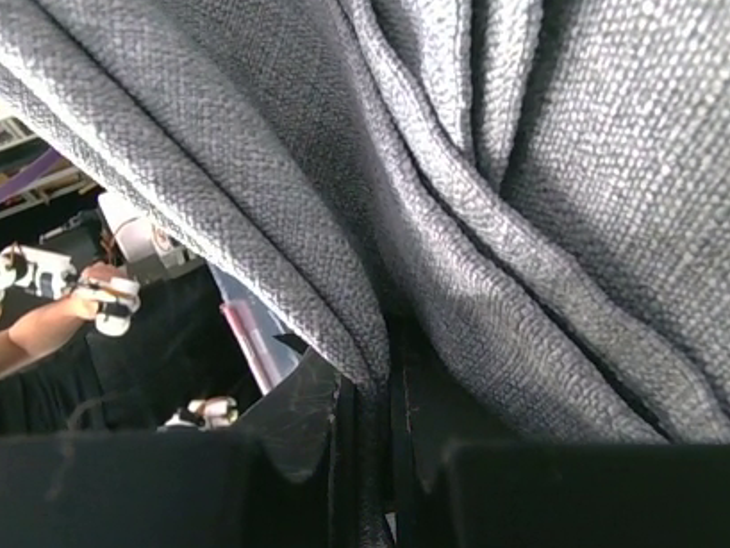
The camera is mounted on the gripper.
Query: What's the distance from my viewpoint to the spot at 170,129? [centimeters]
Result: roughly 10.6 centimeters
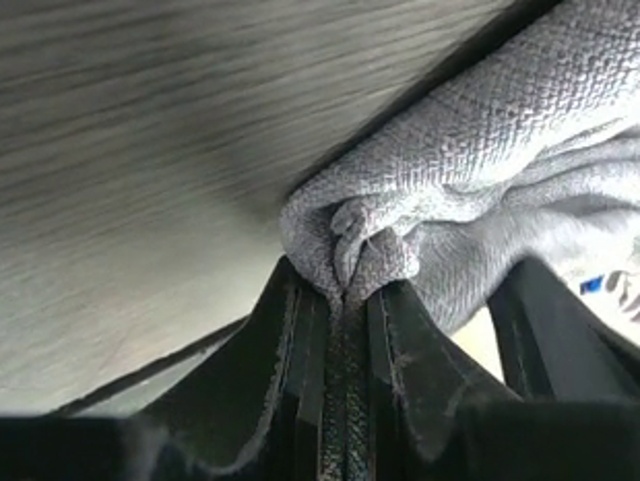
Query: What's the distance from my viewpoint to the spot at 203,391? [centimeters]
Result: roughly 8.4 centimeters
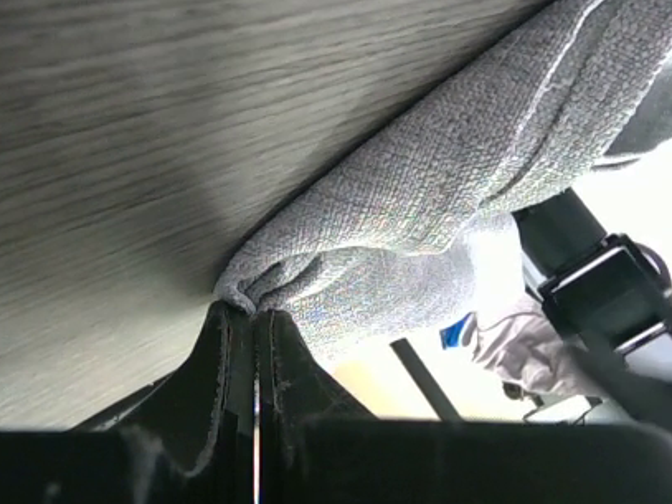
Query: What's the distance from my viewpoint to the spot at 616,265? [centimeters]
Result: roughly 52.0 centimeters
